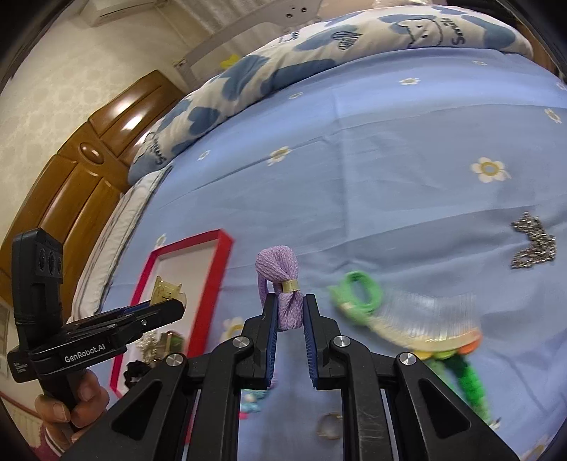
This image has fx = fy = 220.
1. Find the depth of point column 325, row 285.
About 7.8 in
2. Tell me which of point column 464, row 213 and point column 123, row 118 sits nearer to the lens.
Point column 464, row 213
3. What's the distance from my viewpoint to point column 333, row 393?
About 5.4 in
4. Is point column 274, row 230 more in the foreground than point column 305, row 415?
No
5. Depth reading at point column 244, row 418?
About 5.9 in
